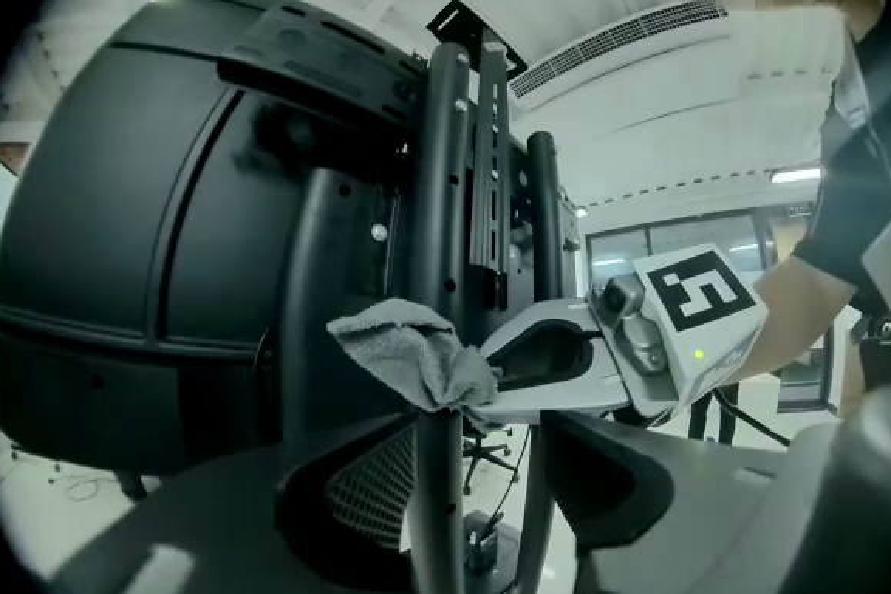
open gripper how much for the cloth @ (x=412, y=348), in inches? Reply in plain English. The cloth @ (x=412, y=348) has a width of 2.0 in.
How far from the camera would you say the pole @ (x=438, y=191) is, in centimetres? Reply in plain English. The pole @ (x=438, y=191) lies at roughly 17.8 cm from the camera.
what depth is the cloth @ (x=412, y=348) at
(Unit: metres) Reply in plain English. The distance between the lens and the cloth @ (x=412, y=348) is 0.118 m.
